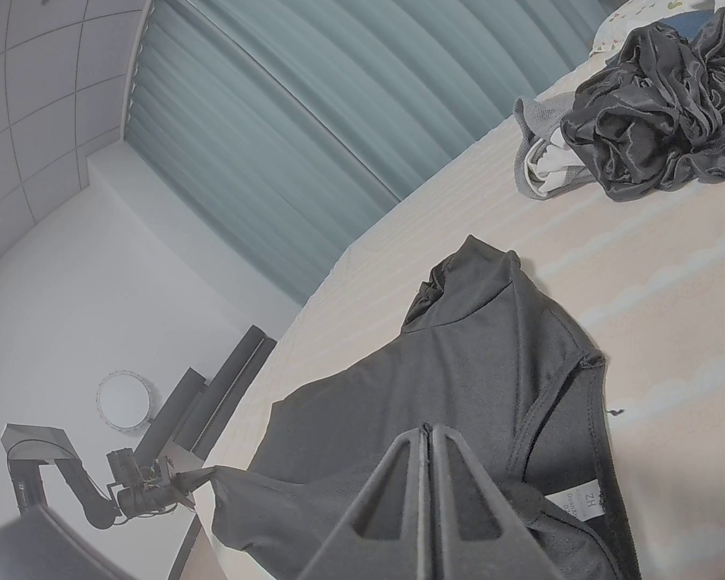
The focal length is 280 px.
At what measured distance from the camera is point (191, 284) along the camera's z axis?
238.4 cm

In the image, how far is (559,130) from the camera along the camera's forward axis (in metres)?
0.24

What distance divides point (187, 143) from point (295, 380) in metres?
2.32

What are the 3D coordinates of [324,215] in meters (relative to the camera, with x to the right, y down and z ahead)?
(-0.292, -0.548, 2.058)

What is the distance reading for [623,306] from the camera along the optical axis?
0.446 ft

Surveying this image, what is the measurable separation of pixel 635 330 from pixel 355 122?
1730mm

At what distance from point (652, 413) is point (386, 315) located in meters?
0.41

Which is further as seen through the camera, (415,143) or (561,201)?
(415,143)

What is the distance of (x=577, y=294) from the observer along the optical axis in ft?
0.58

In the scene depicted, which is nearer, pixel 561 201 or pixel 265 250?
pixel 561 201

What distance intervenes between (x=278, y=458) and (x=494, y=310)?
0.41m

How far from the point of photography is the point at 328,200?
1.95 m

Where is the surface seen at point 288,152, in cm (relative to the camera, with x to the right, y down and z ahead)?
(-52.8, -92.3, 180.0)

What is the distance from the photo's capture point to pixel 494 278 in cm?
26.0

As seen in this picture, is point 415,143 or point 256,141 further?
point 256,141

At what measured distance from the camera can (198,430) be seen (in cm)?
195.5

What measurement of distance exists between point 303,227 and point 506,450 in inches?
87.22

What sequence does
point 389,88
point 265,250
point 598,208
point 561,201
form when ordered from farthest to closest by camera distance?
point 265,250 > point 389,88 > point 561,201 > point 598,208

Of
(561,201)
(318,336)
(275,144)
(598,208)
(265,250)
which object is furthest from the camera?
(265,250)

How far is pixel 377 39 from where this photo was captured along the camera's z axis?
1.15m

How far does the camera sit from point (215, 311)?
8.014ft

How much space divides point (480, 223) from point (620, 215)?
0.25 meters

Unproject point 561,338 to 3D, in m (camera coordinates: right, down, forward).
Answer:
(0.136, 0.035, 0.160)
